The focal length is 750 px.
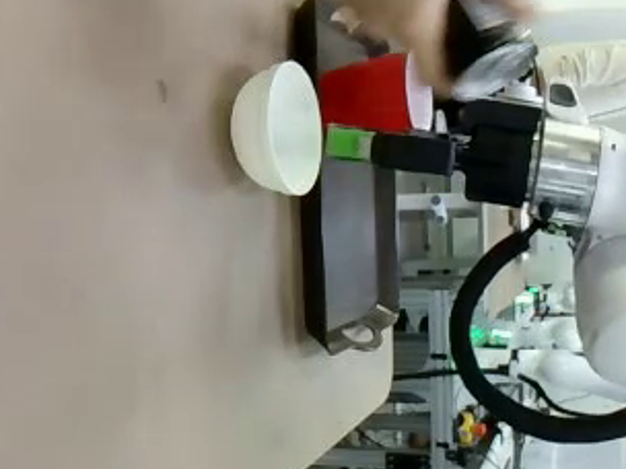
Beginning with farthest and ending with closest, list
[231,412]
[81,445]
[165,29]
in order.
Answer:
[231,412] → [165,29] → [81,445]

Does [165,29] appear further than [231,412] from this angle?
No

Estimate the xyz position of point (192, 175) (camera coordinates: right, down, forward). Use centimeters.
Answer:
(-9.2, -4.6, 56.8)

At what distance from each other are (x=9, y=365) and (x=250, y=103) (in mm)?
290

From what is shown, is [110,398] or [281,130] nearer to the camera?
[110,398]

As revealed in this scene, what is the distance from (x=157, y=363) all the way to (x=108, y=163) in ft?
0.477

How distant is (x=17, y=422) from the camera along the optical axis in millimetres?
378

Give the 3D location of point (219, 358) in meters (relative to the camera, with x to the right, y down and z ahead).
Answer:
(-0.077, 0.100, 0.596)

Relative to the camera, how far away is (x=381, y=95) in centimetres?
74.7

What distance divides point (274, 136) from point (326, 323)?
0.286 m

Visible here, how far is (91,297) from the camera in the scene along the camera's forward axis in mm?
449

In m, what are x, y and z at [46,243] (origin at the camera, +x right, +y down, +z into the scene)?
(-0.152, 0.003, 0.410)

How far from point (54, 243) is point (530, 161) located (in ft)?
1.156

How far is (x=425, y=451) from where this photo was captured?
3.312m

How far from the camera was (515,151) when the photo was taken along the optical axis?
0.562m

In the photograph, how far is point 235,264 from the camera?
632 millimetres

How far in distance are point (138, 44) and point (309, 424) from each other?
44.6cm

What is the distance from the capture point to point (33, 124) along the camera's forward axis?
40.2 centimetres

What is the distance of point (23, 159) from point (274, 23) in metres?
0.373

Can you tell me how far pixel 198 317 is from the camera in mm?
567

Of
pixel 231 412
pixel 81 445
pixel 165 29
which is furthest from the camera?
pixel 231 412

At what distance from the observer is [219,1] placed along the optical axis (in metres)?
0.606

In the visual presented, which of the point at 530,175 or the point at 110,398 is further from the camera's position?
the point at 530,175
